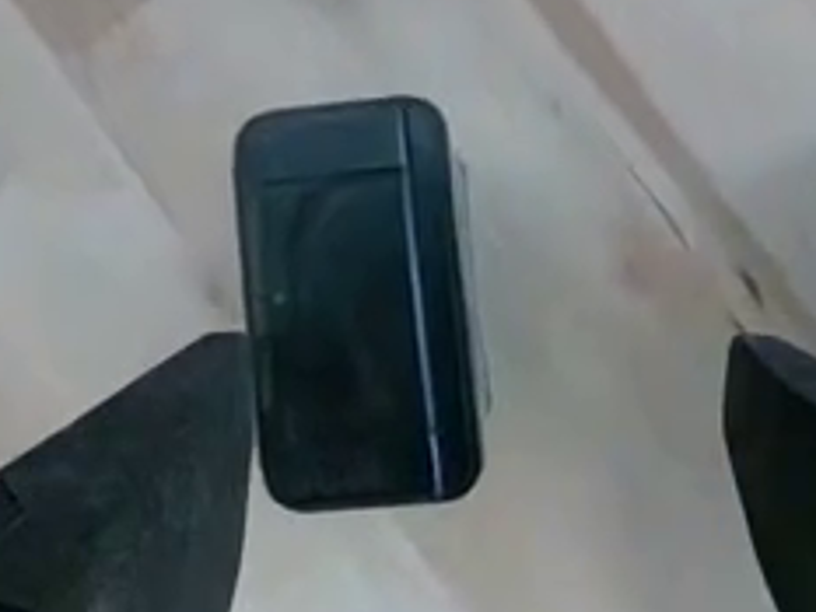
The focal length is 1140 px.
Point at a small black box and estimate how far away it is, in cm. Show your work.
Pixel: (358, 295)
Edge pixels: (339, 102), (379, 505)
Span in the image = sqrt((379 - 339)^2 + (505 - 102)^2) = 405 px
Actual span: about 5.7 cm
Depth = focal length * actual span / span in the image = 1140 * 5.7 / 405 = 16.0 cm
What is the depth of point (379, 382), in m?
0.158
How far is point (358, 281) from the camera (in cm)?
15.9
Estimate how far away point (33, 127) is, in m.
0.251
